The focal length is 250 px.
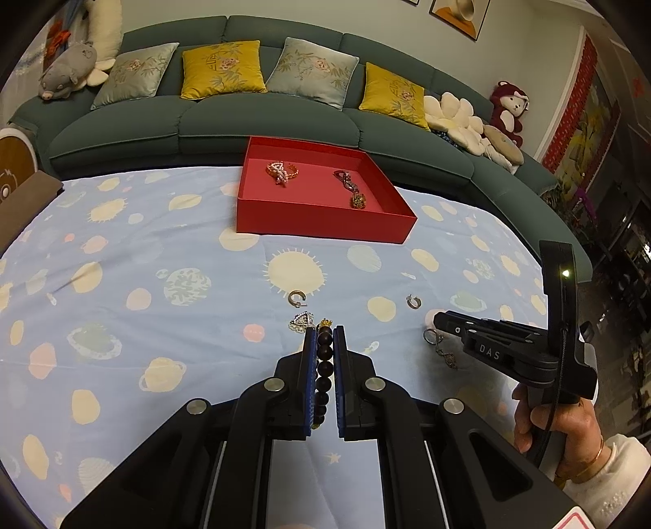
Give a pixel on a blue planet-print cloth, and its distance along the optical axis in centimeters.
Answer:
(122,285), 20.1 centimeters

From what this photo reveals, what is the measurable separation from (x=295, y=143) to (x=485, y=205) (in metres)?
1.042

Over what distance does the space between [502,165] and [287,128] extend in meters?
1.546

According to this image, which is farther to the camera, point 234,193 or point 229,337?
point 234,193

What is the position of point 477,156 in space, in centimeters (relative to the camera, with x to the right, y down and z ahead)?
(92.2, -71.6, 122.6)

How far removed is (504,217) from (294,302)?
1.127 m

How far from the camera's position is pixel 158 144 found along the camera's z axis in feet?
2.237

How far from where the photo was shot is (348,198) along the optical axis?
41.9 centimetres

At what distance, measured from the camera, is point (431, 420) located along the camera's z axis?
6.4cm

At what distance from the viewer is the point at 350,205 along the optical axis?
1.333ft

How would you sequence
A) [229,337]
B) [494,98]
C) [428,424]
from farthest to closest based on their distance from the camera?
1. [494,98]
2. [229,337]
3. [428,424]

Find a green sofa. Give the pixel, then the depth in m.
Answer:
(204, 122), 0.706 m

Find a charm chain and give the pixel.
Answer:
[351,189]

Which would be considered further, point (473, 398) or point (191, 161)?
point (191, 161)

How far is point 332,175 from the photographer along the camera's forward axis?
468mm

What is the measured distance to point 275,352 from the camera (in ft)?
0.682

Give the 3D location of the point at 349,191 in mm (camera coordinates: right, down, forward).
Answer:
(41, -149, 440)

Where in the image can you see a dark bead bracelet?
(324,368)

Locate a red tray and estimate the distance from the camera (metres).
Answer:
(326, 228), 0.316 metres

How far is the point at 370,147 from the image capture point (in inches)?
36.36

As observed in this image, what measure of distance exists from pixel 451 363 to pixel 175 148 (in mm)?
1028

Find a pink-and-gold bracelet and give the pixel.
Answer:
(282, 172)

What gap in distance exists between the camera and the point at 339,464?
15.3cm
